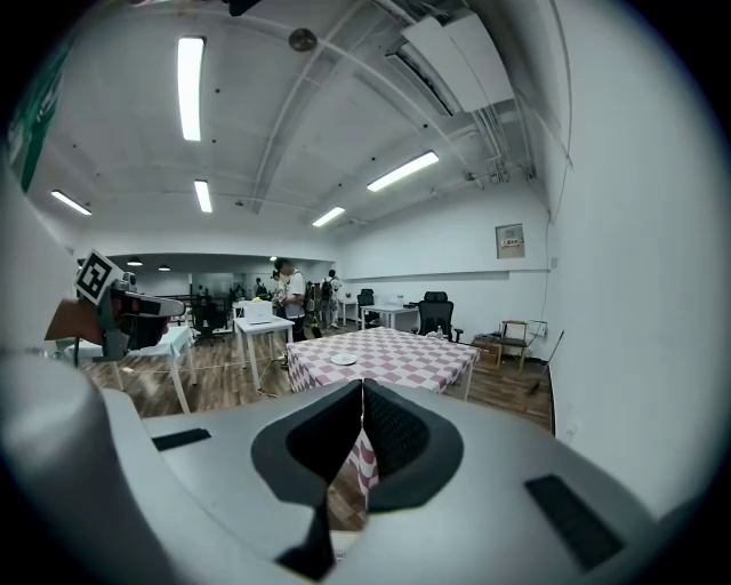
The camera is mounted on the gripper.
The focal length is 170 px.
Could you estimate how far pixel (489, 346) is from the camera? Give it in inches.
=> 94.6 inches.
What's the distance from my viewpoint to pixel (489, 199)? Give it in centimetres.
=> 233.3 centimetres.
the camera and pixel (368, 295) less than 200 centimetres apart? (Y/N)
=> N.
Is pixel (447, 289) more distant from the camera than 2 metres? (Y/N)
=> Y.
